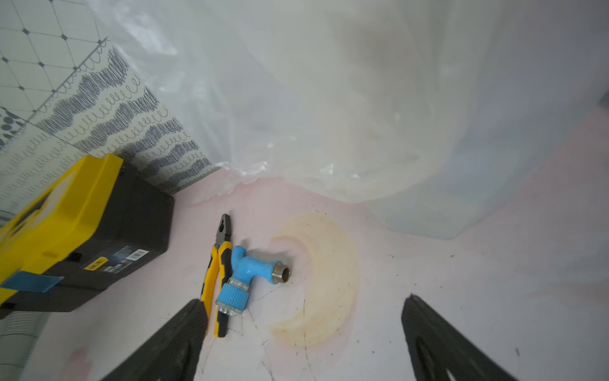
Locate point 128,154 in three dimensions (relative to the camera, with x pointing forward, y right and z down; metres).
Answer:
(0.477, -0.387, -0.065)

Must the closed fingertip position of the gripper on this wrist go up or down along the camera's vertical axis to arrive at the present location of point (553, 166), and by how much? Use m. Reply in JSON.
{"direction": "up", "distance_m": 0.068}

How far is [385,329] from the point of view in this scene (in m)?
0.209

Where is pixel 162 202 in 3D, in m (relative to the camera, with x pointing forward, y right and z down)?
(0.484, -0.316, 0.035)

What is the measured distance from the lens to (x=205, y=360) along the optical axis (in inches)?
11.30

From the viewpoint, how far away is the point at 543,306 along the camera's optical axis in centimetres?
16.8

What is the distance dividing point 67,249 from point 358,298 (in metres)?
0.450

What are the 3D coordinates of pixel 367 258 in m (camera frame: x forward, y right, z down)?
(0.247, 0.077, 0.078)

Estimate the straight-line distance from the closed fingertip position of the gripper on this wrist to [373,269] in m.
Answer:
0.168

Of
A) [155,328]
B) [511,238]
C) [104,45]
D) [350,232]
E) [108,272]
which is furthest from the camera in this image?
[108,272]

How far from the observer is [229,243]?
0.352 meters

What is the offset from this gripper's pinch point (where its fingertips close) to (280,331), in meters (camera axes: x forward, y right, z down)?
(0.162, -0.026, 0.113)

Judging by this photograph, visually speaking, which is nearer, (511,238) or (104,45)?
(511,238)

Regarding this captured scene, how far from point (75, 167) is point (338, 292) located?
499 mm

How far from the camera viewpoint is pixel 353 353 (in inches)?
8.36

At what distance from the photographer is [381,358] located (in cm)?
20.0

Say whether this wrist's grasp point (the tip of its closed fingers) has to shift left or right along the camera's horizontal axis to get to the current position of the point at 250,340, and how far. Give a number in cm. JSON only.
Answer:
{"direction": "left", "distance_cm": 6.5}

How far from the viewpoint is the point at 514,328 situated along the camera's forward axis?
0.170 meters

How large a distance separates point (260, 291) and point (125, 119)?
401 millimetres

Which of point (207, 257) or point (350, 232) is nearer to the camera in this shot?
point (350, 232)

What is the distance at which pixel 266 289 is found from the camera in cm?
29.2

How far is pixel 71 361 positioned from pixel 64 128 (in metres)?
0.434

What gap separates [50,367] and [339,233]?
0.685 meters

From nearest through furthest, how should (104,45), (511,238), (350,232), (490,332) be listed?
(490,332) < (511,238) < (350,232) < (104,45)

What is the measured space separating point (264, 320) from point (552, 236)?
11.98 inches

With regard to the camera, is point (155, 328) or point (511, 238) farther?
point (155, 328)

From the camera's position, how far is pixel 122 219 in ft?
1.268
